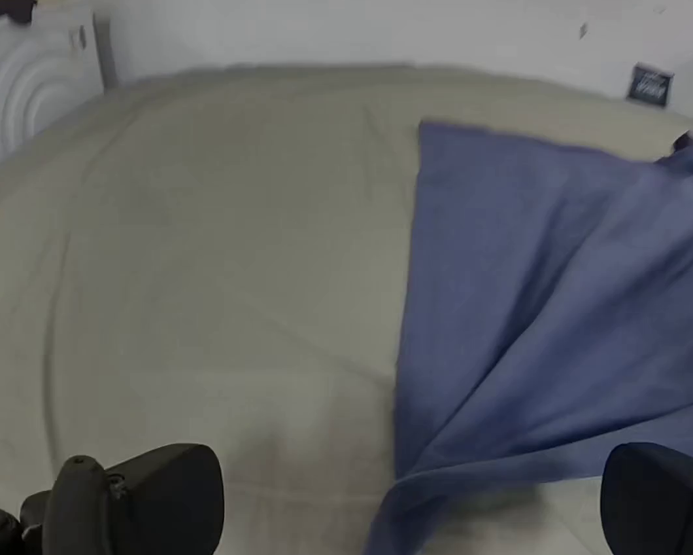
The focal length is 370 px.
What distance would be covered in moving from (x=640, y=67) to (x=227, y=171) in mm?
1314

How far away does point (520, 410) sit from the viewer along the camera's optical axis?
16.7 cm

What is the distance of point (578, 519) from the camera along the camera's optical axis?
0.438 feet

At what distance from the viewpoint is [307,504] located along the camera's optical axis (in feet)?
0.519

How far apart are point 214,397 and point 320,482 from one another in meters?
0.079

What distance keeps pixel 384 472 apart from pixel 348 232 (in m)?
0.197

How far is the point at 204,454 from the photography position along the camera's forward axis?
89mm

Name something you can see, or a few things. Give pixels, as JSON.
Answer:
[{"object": "shirt", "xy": [599, 298]}]

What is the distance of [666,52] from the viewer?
76.7 centimetres

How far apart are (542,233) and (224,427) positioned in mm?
282

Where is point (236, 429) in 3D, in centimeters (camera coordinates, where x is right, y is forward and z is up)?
(-6.2, 18.9, -8.1)

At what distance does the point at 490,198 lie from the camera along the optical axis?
333mm

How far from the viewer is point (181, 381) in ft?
0.695

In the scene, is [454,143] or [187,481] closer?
[187,481]

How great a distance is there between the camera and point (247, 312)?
0.250 metres

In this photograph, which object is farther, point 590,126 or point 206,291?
point 590,126

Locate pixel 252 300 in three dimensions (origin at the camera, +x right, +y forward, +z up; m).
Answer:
(-0.067, 0.259, -0.016)

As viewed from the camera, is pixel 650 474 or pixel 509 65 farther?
pixel 509 65
